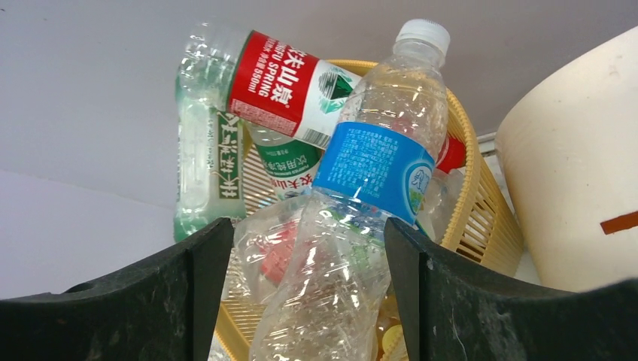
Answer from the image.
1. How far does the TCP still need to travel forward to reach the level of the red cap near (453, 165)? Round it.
3 inches.
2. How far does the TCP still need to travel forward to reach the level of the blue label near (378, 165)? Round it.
1 inch.
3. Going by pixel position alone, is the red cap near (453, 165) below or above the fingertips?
In the picture, the red cap near (453, 165) is above the fingertips.
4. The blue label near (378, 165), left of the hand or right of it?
Right.
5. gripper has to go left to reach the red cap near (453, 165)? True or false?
False.
